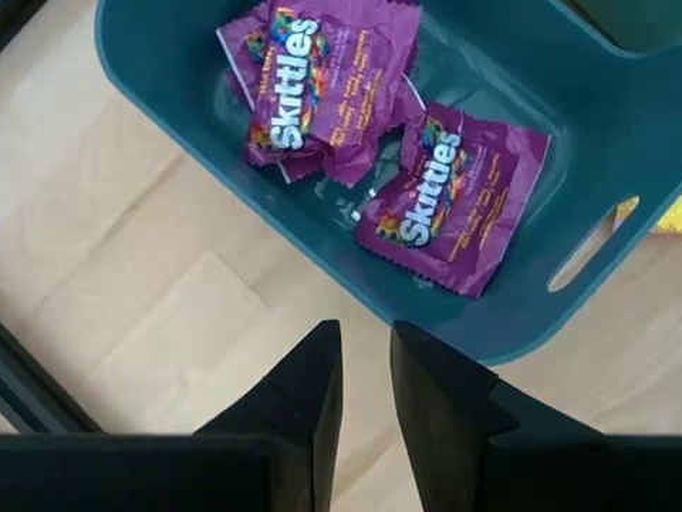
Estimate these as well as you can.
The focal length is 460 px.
- Please report the distance between the lens and pixel x=112, y=293. In meters, please.
- around 0.244 metres
- Need to know how much deeper pixel x=120, y=26 is than pixel x=438, y=417. In meters, please.
- around 0.097 metres
- i need the depth for pixel x=387, y=181
In meters, please.
- around 0.231 metres
- I need to know which is nearer the camera, pixel x=230, y=272 or pixel x=480, y=337.
- pixel x=480, y=337
- From where this photo was taken, how far away is pixel x=210, y=347 in meters?
- around 0.242 metres
- What's the straight distance from pixel x=120, y=26 over to pixel x=480, y=337 in meters?
- around 0.181 metres
